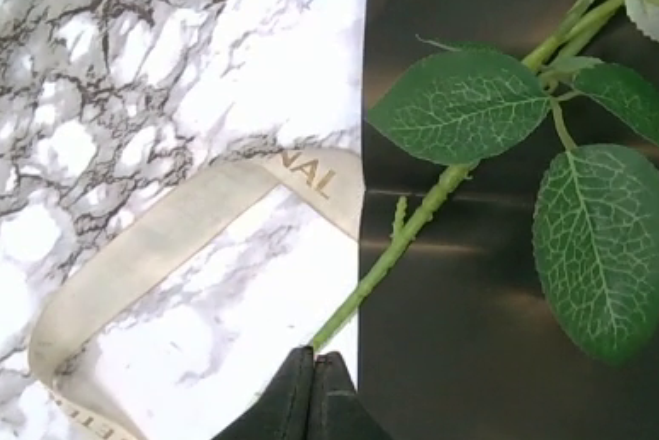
What's the spacing between the jaw tips and the cream ribbon in inches? Use a full sentence. Answer: The straight-line distance between the gripper tips and the cream ribbon is 5.4 inches.
